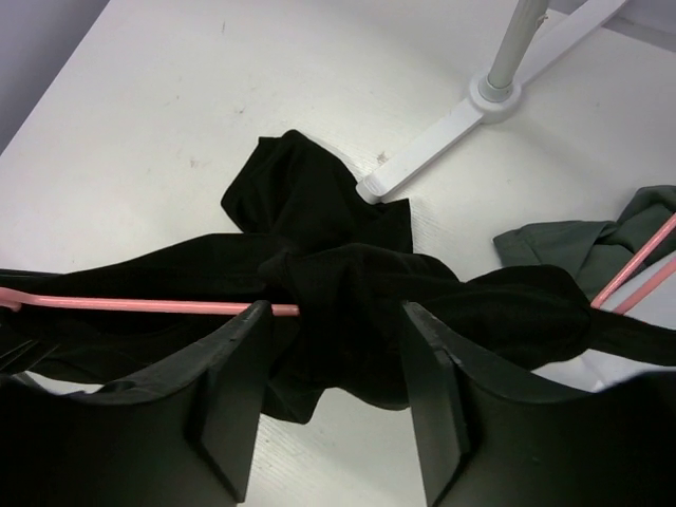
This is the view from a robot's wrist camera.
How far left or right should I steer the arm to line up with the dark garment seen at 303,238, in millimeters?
left: 34 millimeters
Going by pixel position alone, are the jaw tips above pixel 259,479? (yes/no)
yes
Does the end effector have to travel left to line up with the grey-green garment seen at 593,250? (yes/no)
no
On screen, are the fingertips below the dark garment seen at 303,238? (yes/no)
yes
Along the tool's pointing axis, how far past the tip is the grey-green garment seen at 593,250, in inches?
7.1 inches
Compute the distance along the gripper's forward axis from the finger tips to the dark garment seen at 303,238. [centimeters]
21.9 centimeters
